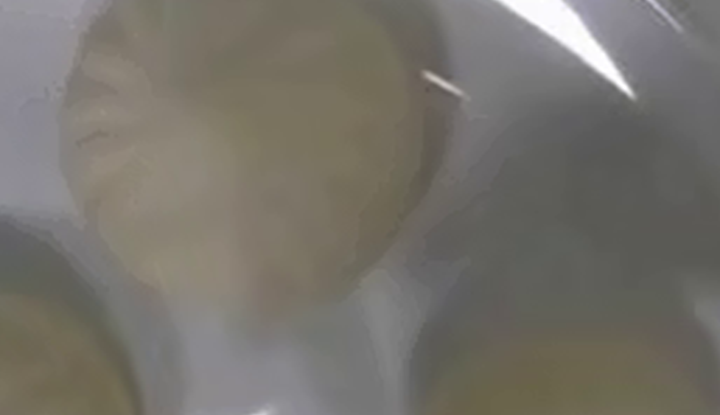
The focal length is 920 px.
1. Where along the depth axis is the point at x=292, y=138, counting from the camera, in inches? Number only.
8.7
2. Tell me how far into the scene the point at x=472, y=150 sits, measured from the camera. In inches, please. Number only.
9.3
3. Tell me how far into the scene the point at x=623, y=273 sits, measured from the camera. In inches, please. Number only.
9.2
